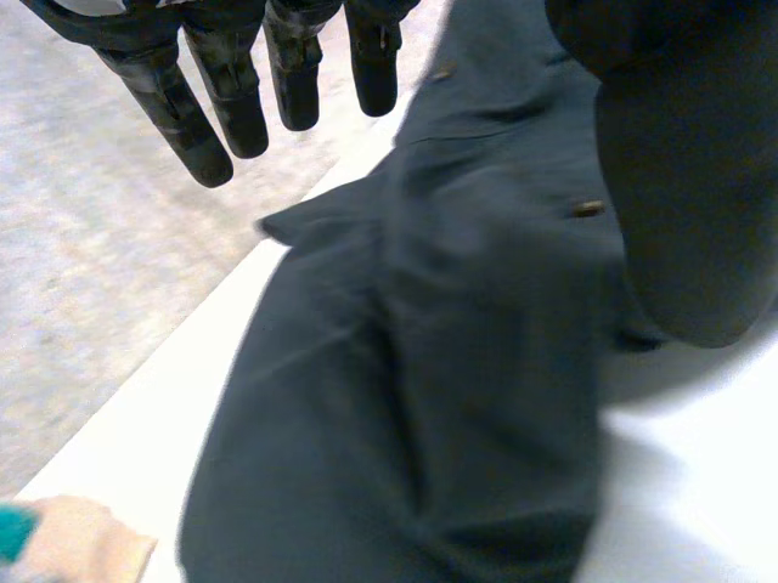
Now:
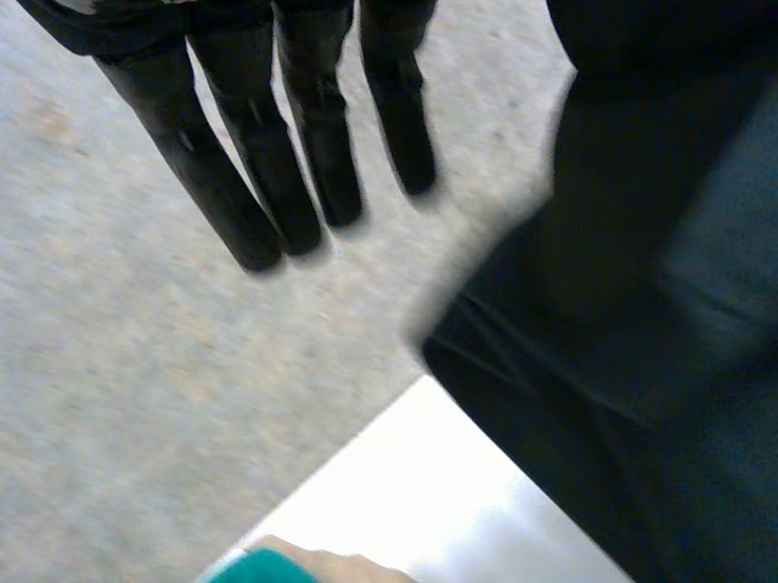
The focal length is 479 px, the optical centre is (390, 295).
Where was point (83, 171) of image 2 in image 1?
out of view
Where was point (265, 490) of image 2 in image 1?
[20, 463]
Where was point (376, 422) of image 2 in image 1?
[122, 388]
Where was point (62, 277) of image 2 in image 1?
out of view
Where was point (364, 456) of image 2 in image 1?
[108, 418]
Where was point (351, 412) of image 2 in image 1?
[97, 384]
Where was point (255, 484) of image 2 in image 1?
[8, 460]
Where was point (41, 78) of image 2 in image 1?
out of view
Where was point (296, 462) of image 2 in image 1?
[48, 434]
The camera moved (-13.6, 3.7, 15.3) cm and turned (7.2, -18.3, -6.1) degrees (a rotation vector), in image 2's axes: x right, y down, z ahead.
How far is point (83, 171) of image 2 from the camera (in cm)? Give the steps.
Same point in image 1: out of view, so can't triangulate
Estimated depth ≈ 40.8 cm
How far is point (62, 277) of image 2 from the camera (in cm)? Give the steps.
Same point in image 1: out of view, so can't triangulate
Estimated depth ≈ 41.0 cm
